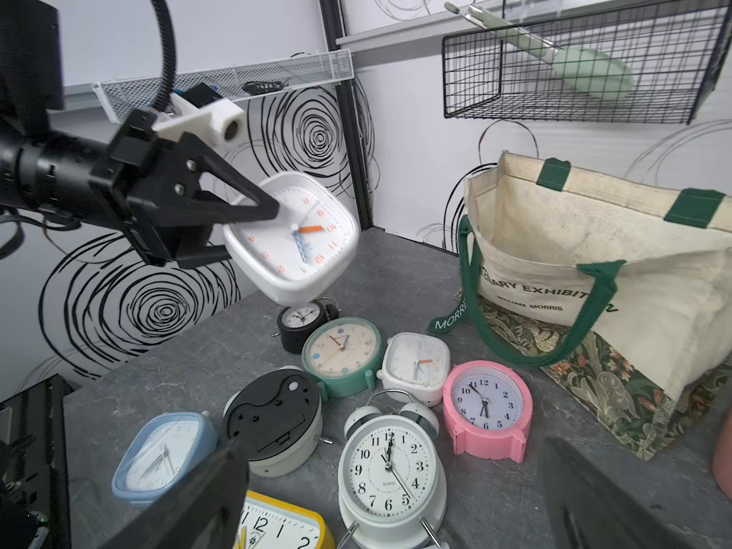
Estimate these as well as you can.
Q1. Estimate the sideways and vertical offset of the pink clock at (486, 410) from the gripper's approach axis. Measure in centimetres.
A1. right: 11.1 cm; down: 21.2 cm

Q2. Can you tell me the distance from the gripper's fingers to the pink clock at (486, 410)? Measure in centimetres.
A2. 31.7 cm

